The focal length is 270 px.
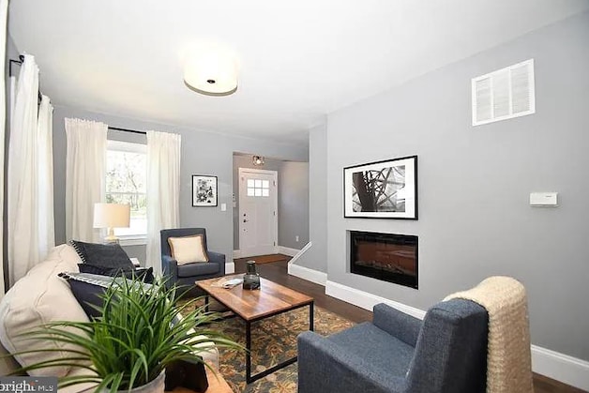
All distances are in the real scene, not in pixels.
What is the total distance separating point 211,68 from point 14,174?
1.57m

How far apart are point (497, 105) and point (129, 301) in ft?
9.27

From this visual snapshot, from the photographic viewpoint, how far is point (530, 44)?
2.08 metres

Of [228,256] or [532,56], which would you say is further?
[228,256]

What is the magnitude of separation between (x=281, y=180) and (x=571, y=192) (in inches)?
221

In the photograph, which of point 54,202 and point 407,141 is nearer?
point 407,141

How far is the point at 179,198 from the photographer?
14.5ft

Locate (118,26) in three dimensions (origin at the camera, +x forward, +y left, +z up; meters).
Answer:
(2.00, 1.32, 1.28)

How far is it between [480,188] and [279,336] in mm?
2254

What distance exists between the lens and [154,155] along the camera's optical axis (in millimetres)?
4116

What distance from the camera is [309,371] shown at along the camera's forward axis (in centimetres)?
140

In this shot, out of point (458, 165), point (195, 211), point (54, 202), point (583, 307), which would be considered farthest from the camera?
point (195, 211)

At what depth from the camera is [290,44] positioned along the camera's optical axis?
2.21 meters

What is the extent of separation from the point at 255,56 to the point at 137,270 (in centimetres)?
234

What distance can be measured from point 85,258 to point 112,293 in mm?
2040

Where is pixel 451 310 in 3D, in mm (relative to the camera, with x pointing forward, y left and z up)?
(954, -559, -407)

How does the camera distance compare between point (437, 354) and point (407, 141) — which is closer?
point (437, 354)

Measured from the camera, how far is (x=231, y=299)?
7.47 feet

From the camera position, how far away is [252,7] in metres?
1.80

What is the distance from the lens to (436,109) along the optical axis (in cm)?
265

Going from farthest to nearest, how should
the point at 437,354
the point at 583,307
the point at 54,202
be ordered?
the point at 54,202 > the point at 583,307 > the point at 437,354

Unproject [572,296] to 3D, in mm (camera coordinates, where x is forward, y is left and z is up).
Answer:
(1885, -1948, -703)

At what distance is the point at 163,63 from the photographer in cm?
249
